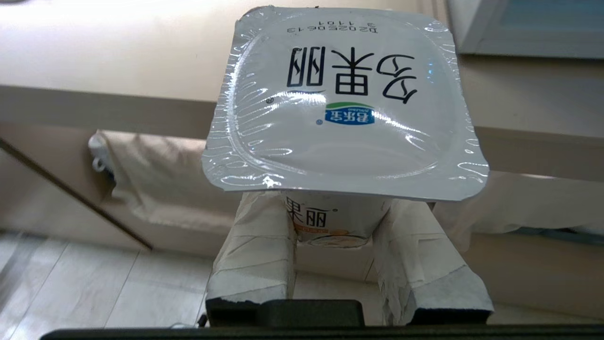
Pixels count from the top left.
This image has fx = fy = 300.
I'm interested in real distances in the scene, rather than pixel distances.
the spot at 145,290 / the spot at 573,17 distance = 137.8cm
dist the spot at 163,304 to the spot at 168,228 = 37.8cm
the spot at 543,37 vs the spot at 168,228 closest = the spot at 543,37
